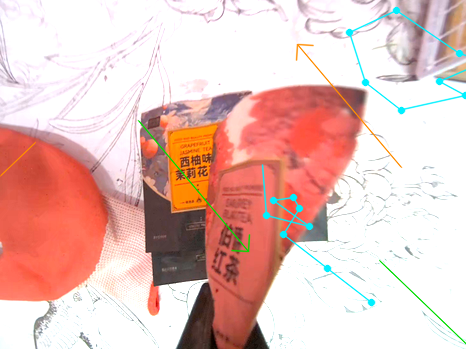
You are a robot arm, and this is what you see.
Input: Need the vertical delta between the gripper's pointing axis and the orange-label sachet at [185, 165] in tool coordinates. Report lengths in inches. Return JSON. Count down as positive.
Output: {"down_in": -1.3}
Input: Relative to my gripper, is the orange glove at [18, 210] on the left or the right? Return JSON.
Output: {"result": "left"}
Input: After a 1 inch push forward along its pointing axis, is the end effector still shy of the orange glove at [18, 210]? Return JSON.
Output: {"result": true}
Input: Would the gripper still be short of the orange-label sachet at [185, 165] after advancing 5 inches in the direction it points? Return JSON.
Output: {"result": false}
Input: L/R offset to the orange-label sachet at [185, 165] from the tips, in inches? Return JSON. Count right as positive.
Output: {"right_in": -0.9}
